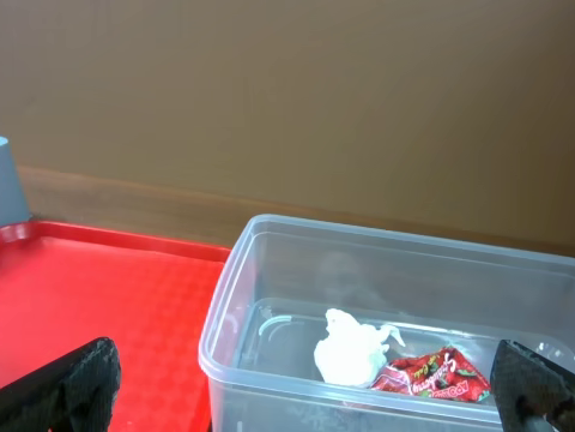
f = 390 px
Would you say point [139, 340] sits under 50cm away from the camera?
yes
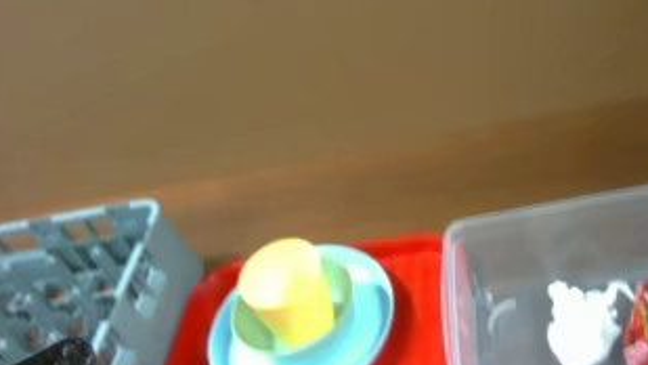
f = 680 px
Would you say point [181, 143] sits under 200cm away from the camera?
yes
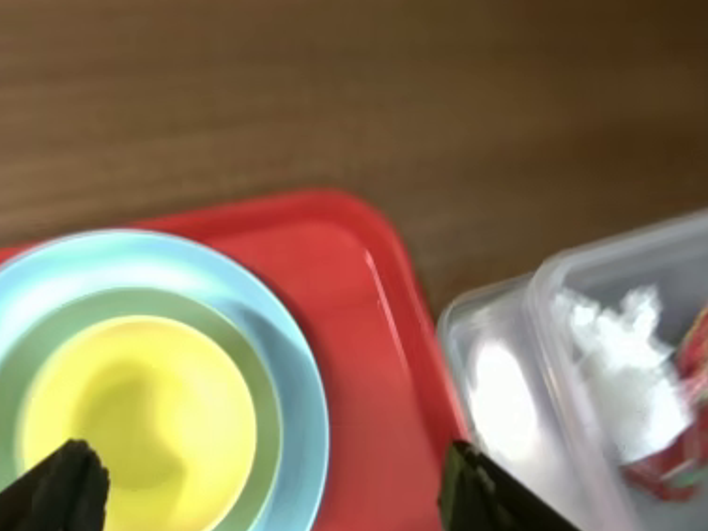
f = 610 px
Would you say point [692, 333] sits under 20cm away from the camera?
no
